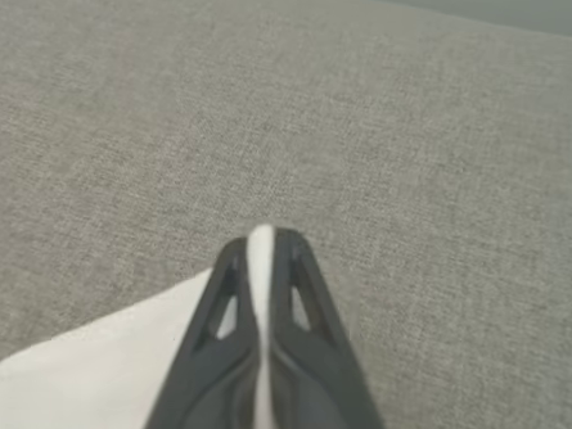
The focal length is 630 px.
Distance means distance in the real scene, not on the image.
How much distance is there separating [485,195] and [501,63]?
0.187ft

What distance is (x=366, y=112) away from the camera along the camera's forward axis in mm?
197

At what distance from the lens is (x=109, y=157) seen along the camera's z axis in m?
0.20

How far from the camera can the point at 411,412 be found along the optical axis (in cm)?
14.2

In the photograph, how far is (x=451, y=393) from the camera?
14.4 cm

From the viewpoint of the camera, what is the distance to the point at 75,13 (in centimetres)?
24.5

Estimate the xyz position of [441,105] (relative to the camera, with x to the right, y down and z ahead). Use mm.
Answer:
(47, -33, 196)

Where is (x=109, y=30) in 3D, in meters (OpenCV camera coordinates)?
(-0.067, -0.070, 0.236)

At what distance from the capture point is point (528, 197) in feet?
0.56

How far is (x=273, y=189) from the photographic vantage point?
0.18 meters

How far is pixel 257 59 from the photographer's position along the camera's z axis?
217 mm

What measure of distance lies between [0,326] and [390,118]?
0.412 feet

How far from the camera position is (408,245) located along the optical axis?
0.17 metres

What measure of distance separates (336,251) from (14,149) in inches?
4.41

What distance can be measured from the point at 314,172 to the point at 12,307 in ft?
0.30

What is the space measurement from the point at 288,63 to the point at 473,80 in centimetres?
6.0

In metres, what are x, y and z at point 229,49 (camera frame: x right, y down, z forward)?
(-0.020, -0.058, 0.222)

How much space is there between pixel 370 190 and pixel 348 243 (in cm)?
1.9
